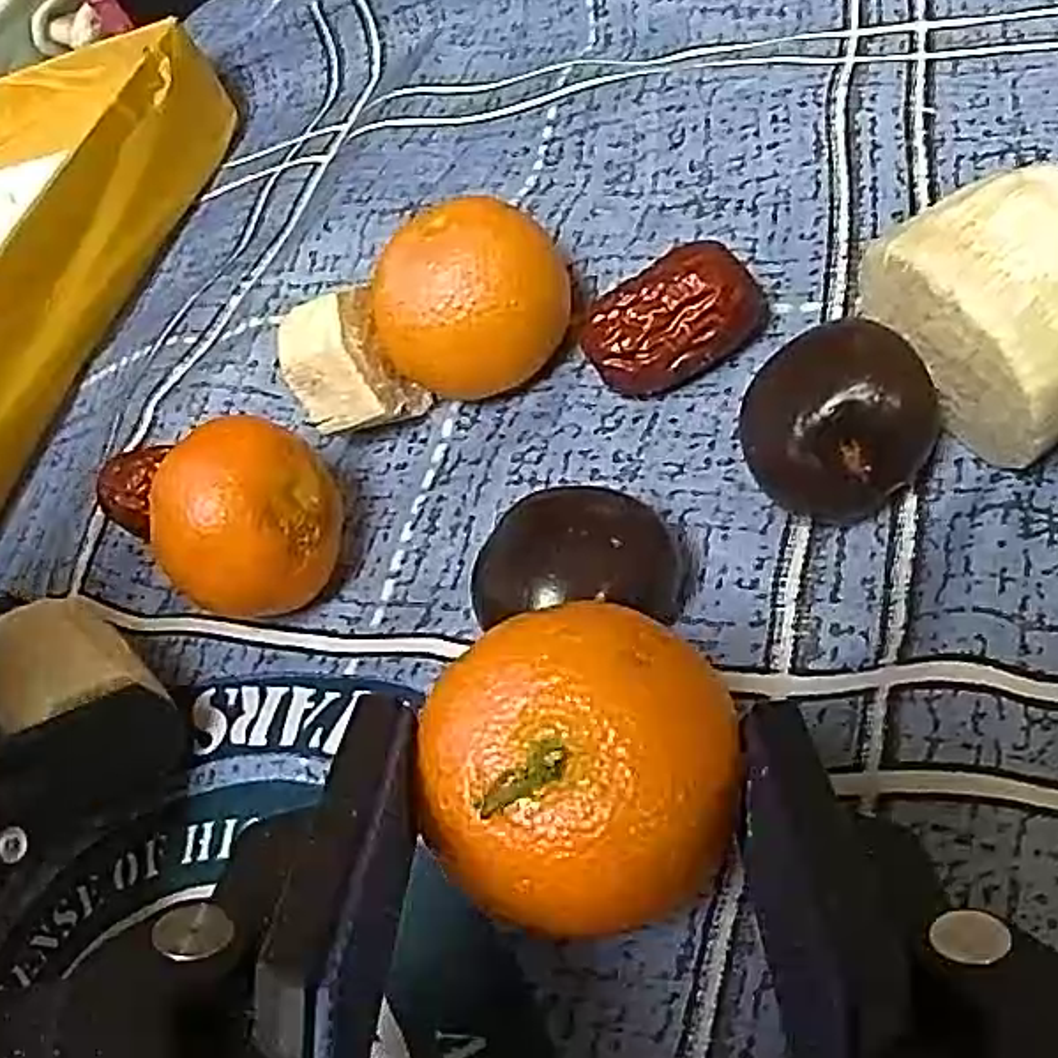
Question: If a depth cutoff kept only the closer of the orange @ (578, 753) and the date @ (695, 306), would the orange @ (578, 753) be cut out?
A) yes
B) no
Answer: B)

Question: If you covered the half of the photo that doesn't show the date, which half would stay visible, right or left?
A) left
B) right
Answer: B)

